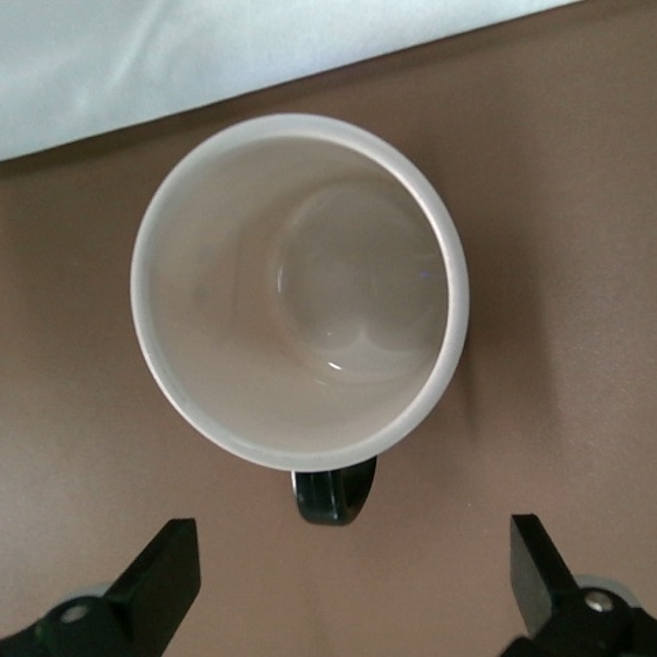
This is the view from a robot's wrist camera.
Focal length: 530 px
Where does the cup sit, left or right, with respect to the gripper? left
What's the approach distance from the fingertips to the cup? ~8 centimetres
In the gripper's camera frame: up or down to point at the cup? up
